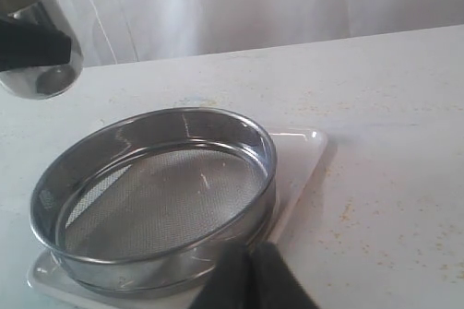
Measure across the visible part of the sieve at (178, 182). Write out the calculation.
Actual size: about 19.6 cm
Endpoints: (63, 266), (258, 125)
Size in pixels = sqrt((258 - 63)^2 + (266 - 125)^2) = 241 px
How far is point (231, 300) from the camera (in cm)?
8.7
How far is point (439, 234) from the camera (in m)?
0.339
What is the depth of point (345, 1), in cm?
72.1
